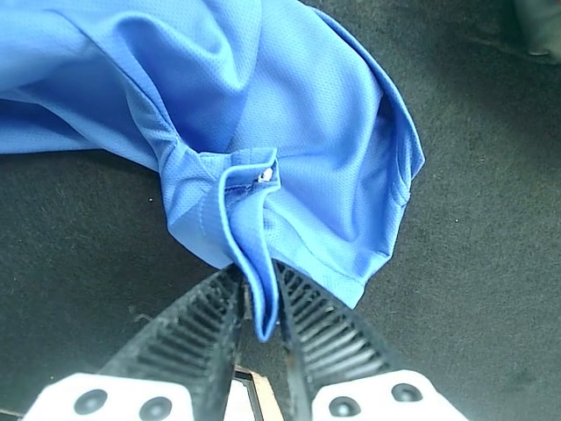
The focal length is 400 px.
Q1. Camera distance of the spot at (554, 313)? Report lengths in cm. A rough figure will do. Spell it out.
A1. Twenty-three centimetres.

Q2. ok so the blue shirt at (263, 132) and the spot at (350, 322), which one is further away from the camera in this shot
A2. The blue shirt at (263, 132).

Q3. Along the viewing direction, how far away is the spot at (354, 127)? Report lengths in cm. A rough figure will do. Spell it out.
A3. Eighteen centimetres.

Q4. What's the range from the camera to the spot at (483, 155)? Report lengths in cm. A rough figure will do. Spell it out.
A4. Twenty-two centimetres.

